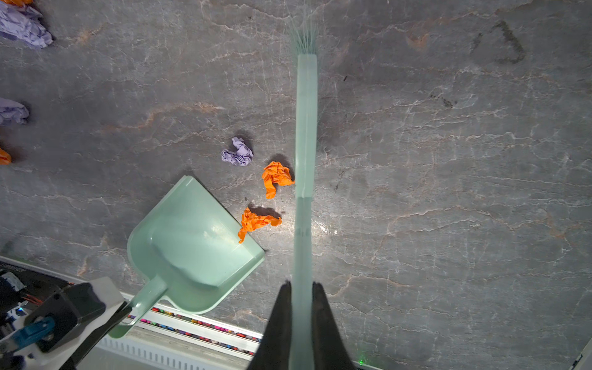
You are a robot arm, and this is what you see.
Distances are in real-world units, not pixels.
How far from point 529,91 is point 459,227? About 5.7 inches
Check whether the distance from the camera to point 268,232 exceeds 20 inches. No
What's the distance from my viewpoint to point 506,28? About 7.7 inches
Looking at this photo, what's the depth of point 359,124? About 9.2 inches
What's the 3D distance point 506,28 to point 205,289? About 18.1 inches
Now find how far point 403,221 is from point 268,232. About 6.7 inches
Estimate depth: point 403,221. About 9.9 inches
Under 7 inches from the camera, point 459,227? No
